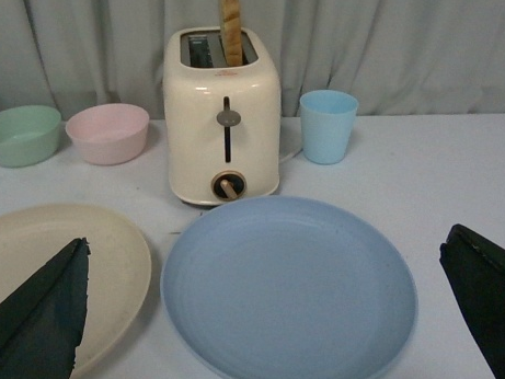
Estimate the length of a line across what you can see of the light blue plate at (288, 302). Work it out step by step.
True size ≈ 21.8 cm
Edge pixels: (177, 239), (400, 350)
Size in the image = √((400 - 177)² + (350 - 239)²) = 249 px
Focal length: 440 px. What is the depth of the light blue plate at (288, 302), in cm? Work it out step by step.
Depth = focal length × true size / size in the image = 440 × 21.8 / 249 = 38.5 cm
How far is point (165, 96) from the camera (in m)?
0.485
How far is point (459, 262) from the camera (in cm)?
9.1
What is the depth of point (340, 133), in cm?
57.4
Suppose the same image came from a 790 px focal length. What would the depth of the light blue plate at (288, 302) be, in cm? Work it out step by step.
Depth = focal length × true size / size in the image = 790 × 21.8 / 249 = 69.2 cm
